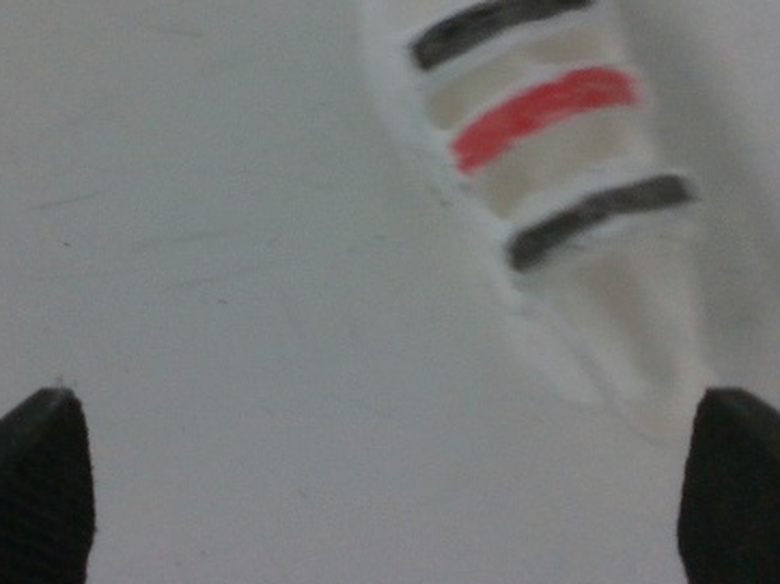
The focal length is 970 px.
(1) From the fingertips, how far forward (along the gripper axis) is the shoe located at column 541, row 164? Use a full sentence.
Solution: Only counting the approach direction, the shoe located at column 541, row 164 is forward of the fingertip plane by 88 mm.
(2) hmm, the shoe located at column 541, row 164... left of my hand or right? Use a full sentence.
Solution: The lateral correction needed for the shoe located at column 541, row 164 is to the right.
(3) Find how much the shoe located at column 541, row 164 is above or below the end effector axis, per the wrist camera. Use a full sentence.
Solution: From the hand camera's perspective, the shoe located at column 541, row 164 is offset from the gripper centerline by 13 mm up.
